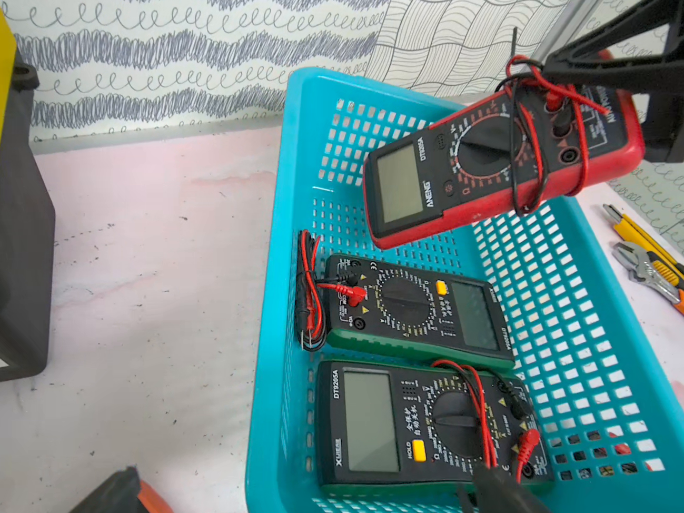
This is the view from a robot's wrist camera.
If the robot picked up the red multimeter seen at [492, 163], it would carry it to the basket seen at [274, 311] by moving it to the left in the frame.
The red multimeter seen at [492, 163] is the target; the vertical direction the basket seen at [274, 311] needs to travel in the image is up.
